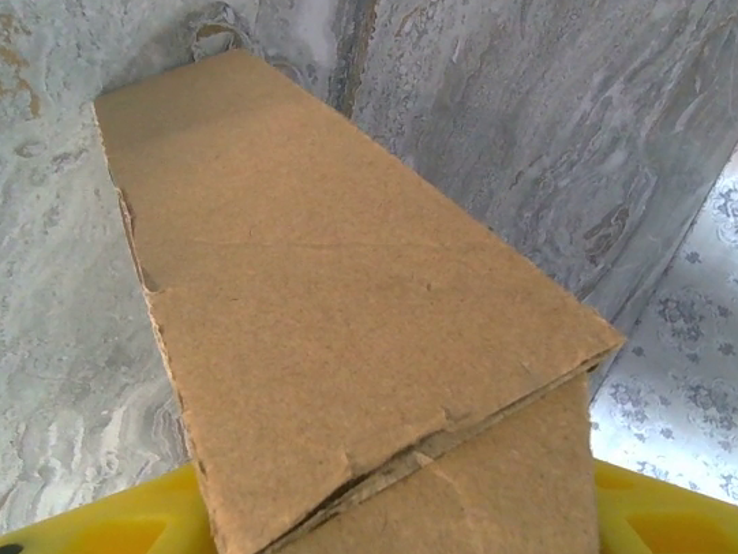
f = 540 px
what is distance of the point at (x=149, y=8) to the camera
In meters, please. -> 0.160m, roughly.
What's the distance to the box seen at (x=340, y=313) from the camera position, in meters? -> Around 0.083m.
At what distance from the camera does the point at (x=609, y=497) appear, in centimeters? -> 7.1cm from the camera.
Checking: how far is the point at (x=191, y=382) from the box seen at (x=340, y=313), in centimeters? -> approx 2.4cm
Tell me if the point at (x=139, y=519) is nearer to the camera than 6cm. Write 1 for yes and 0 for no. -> 0
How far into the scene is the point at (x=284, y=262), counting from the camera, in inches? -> 3.7in.
